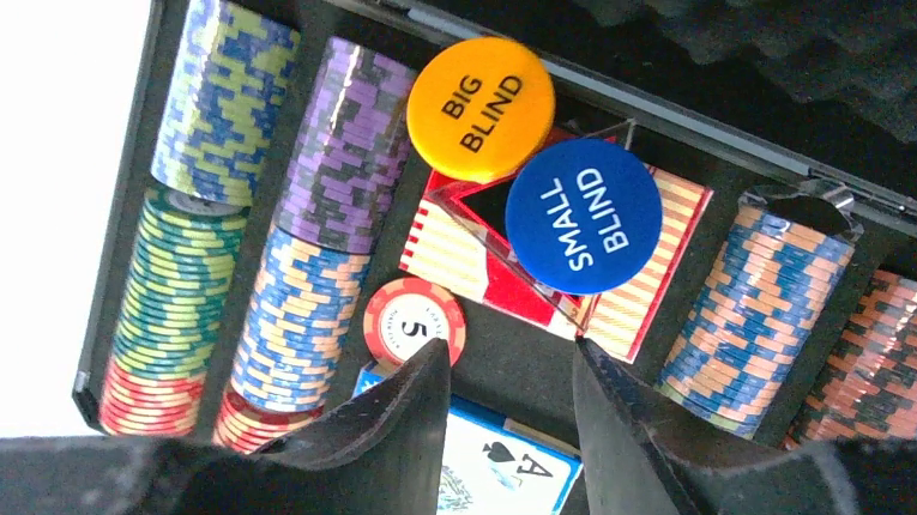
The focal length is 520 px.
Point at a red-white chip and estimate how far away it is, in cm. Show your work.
Position in the image: (414, 311)
Edges: (363, 321), (464, 321)
Apparent size = 464 - 363 = 101 px
Actual size ≈ 3.9 cm
Distance from the camera = focal length · actual size / apparent size = 520 · 3.9 / 101 = 20.1 cm
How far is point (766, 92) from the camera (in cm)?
16.2
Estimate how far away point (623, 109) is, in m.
0.173
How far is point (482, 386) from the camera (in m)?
0.198
